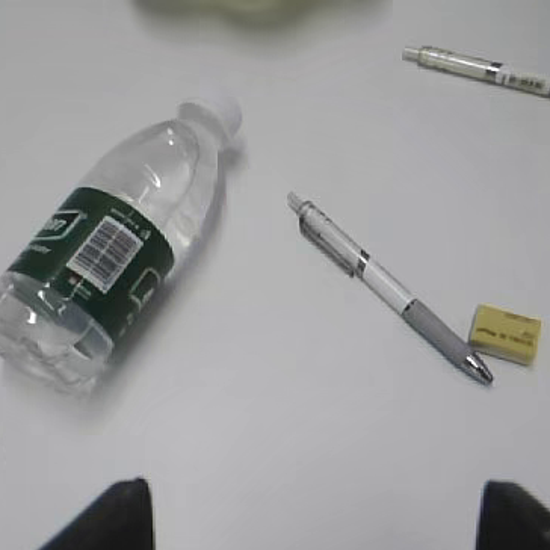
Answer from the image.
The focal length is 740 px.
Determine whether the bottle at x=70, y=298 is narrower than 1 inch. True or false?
False
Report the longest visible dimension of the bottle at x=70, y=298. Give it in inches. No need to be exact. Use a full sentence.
The length of the bottle at x=70, y=298 is about 7 inches.
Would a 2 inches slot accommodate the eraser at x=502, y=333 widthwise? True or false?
True
